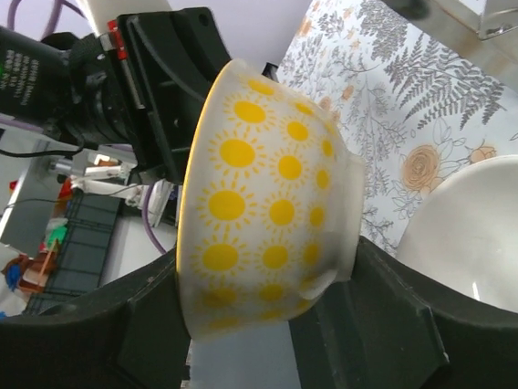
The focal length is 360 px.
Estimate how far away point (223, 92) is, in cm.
11.2
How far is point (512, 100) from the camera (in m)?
0.239
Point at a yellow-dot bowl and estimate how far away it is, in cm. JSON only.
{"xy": [272, 206], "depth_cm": 10.9}
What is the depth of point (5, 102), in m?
0.220
